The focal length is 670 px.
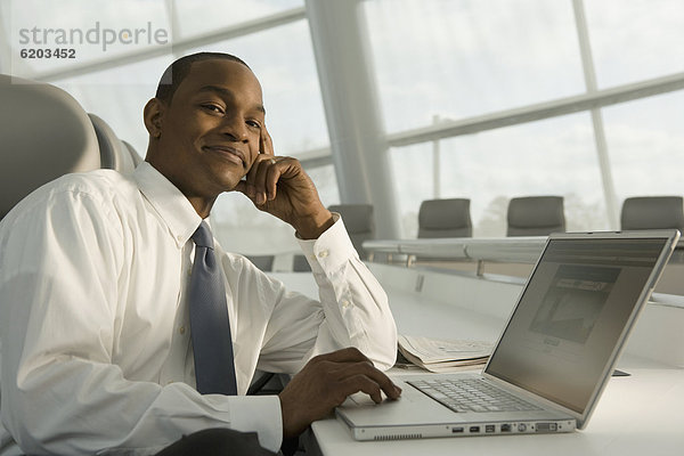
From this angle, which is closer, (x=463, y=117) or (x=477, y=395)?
(x=477, y=395)

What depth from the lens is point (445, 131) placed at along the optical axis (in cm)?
883

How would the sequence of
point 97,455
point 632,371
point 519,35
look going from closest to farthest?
point 97,455
point 632,371
point 519,35

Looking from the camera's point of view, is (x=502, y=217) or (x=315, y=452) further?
(x=502, y=217)

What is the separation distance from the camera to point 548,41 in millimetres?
8078

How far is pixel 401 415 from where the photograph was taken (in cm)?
94

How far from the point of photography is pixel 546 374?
990mm

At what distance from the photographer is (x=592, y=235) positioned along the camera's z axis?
1115 millimetres

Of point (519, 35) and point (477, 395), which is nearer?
point (477, 395)

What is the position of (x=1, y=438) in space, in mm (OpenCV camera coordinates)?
(-524, 324, 1036)

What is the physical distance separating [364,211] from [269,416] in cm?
603

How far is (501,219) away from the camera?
863cm

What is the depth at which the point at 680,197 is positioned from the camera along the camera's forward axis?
5.42 m

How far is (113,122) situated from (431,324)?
7.87m

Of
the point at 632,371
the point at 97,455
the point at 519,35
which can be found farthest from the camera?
the point at 519,35

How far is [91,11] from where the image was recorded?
880 cm

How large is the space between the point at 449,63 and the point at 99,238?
8162 millimetres

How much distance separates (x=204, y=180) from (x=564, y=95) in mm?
7463

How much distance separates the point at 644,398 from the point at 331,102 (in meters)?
8.26

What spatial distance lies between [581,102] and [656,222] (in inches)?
115

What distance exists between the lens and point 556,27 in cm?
802

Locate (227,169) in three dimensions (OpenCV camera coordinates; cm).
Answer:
(-23, -12, 134)

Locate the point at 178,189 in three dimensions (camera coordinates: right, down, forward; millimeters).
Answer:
(-321, -75, 1320)
